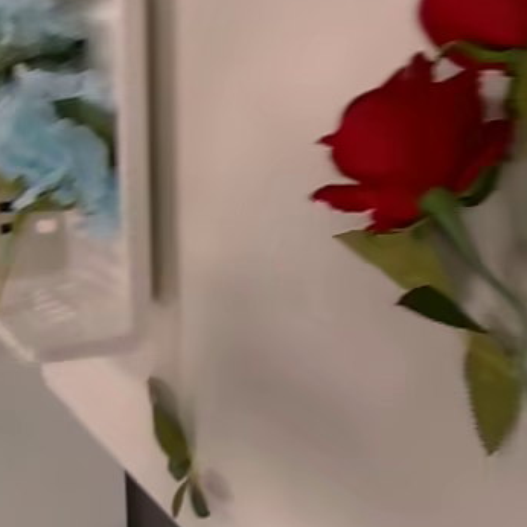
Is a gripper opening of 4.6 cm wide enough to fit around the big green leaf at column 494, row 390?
yes
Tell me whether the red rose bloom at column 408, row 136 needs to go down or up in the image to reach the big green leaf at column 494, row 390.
down
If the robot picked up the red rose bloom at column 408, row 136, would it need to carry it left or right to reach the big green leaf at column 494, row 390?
right
